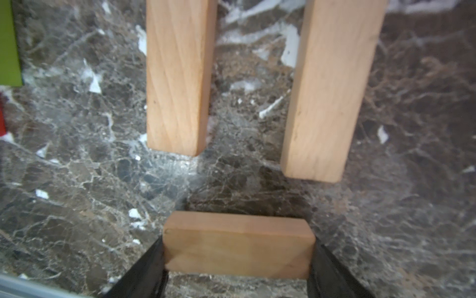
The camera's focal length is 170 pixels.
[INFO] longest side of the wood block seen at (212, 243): 7 centimeters
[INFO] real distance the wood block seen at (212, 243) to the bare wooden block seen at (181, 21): 9 centimeters
